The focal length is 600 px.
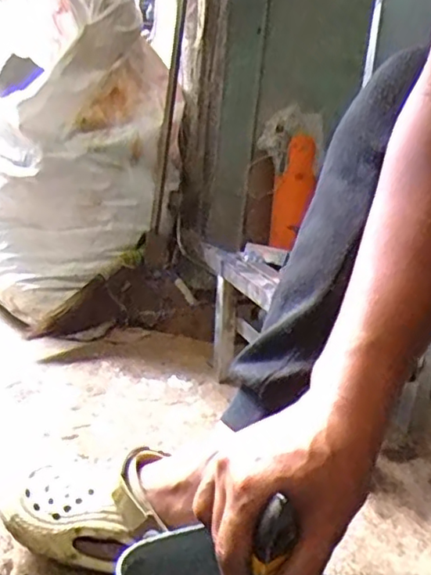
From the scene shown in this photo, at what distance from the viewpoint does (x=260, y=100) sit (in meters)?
1.128

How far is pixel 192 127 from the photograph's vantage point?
1122 millimetres

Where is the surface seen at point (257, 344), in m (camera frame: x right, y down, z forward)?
(0.037, 0.051, 0.530)

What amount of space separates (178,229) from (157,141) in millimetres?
175

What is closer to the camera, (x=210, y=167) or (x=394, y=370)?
(x=394, y=370)

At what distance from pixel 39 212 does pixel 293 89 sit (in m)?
0.530

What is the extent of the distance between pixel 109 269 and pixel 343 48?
62.2 cm

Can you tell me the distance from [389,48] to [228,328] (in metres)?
0.754

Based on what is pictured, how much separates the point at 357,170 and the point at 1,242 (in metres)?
0.782

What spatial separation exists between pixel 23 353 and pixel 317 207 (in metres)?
0.633

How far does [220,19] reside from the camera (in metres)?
1.039

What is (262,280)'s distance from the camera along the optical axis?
2.516 ft

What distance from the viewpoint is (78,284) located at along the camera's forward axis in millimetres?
1123

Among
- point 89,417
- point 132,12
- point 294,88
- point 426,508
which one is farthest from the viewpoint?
point 294,88

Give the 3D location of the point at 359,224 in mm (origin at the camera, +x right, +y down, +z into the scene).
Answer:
(119, -52, 499)

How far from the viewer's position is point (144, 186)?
3.560 feet

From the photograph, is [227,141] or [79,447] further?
[227,141]

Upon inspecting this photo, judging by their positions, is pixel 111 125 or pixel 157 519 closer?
pixel 157 519

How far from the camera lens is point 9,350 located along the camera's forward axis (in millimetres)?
987

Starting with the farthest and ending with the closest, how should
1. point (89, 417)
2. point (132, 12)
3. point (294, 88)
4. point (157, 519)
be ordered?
point (294, 88)
point (132, 12)
point (89, 417)
point (157, 519)

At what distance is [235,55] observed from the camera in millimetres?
1070

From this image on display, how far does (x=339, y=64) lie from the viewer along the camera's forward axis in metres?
1.172

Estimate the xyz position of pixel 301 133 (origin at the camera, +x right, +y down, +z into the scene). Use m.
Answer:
(0.165, -0.295, 1.157)
